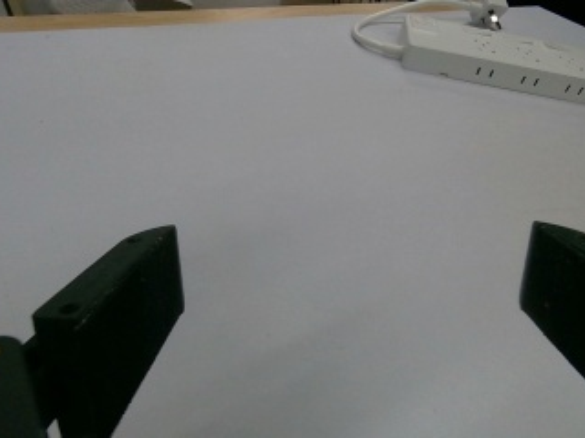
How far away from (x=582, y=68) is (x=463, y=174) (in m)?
0.227

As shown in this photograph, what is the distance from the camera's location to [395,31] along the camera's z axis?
449mm

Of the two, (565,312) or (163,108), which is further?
(163,108)

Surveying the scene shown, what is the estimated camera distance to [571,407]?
0.158 meters

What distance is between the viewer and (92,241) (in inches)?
7.69

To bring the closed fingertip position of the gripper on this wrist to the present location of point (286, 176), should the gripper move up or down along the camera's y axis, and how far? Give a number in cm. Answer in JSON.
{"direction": "up", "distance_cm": 3.4}

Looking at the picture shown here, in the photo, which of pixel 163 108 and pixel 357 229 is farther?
pixel 163 108

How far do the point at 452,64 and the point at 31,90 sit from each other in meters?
0.349

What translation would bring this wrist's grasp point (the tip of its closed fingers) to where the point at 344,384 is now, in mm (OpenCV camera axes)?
(7, 59, 45)

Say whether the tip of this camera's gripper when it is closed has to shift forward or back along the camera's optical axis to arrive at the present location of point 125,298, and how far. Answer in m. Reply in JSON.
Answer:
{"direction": "back", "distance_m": 0.041}

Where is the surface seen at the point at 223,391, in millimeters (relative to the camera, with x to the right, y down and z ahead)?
(-26, 66, 151)

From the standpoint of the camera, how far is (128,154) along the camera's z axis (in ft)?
0.806

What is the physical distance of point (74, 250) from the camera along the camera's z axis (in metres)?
0.191

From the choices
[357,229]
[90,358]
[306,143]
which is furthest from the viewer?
[306,143]

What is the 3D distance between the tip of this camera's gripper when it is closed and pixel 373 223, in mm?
116

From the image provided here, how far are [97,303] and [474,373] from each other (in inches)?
6.19

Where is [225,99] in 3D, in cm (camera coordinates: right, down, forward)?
(-5.0, -9.1, 30.3)

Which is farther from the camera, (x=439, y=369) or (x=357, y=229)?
(x=357, y=229)

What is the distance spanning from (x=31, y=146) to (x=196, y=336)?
0.165 meters

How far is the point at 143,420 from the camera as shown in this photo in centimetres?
14.2

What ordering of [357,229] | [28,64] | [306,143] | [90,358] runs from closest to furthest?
[90,358] → [357,229] → [306,143] → [28,64]

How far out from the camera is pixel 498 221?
0.777 ft

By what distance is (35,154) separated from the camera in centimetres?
23.7

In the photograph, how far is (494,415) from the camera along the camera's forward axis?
15.4 cm

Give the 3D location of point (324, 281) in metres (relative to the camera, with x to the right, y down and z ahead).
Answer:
(0.016, 0.031, 0.192)

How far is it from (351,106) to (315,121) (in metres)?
0.042
